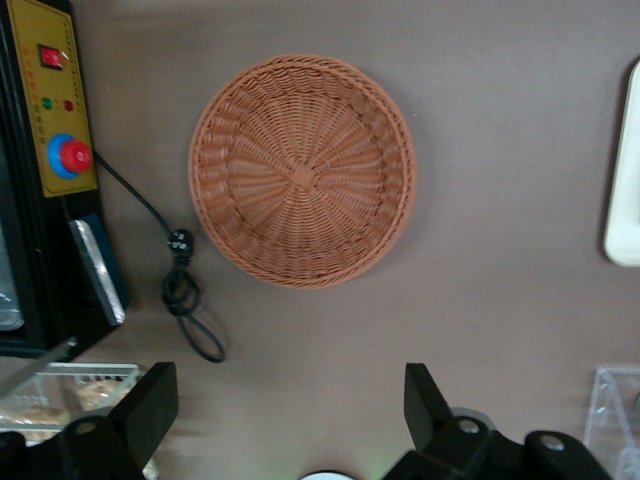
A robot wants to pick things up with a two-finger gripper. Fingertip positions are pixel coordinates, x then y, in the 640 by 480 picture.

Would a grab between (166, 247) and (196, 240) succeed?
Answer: Yes

